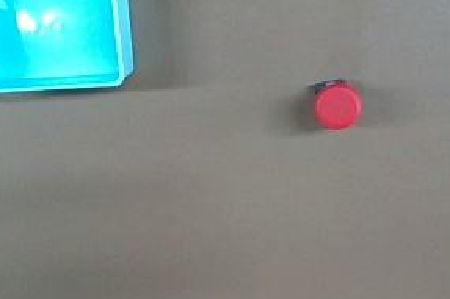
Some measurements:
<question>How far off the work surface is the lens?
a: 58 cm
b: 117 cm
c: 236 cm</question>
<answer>a</answer>
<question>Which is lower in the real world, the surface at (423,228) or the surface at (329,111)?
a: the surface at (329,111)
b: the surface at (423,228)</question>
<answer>b</answer>
